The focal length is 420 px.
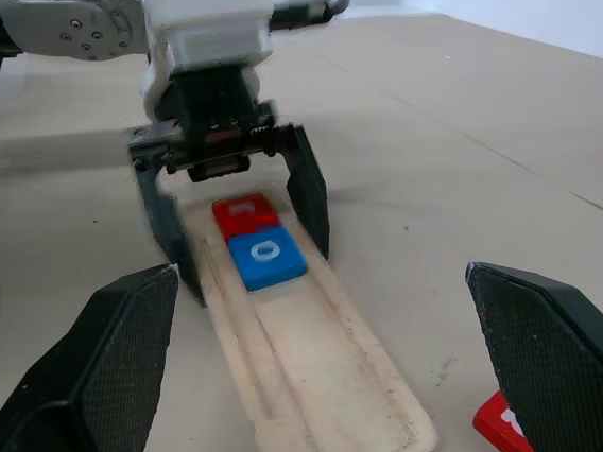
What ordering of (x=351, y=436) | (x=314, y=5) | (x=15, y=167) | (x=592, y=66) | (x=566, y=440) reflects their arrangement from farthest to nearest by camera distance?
(x=592, y=66) → (x=15, y=167) → (x=314, y=5) → (x=351, y=436) → (x=566, y=440)

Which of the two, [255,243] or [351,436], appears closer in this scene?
[351,436]

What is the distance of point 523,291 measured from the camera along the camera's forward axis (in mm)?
79

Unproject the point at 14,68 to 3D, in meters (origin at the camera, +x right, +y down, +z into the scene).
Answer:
(-0.323, -0.178, 0.455)

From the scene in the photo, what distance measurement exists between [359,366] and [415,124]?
0.833 feet

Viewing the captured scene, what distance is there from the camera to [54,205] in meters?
0.26

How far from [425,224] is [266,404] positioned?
142 mm

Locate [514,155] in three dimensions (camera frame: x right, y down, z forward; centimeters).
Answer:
(16.0, -5.3, 32.1)

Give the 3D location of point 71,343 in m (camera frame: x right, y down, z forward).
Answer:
(-0.035, 0.018, 0.062)

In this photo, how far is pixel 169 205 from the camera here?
20.0 centimetres

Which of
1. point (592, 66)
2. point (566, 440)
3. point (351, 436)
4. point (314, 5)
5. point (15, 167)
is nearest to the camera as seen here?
point (566, 440)

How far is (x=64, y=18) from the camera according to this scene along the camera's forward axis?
0.23 m

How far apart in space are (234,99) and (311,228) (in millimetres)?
77

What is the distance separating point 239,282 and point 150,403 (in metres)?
0.13

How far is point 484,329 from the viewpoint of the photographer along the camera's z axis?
0.316 ft

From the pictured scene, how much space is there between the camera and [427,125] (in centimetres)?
36.3

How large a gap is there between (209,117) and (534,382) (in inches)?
6.42

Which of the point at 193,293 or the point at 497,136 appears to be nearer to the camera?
the point at 193,293

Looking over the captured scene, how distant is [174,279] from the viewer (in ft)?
0.32

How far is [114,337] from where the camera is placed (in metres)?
0.06

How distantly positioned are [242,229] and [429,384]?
118mm

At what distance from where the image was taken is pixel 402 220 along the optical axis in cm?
24.8
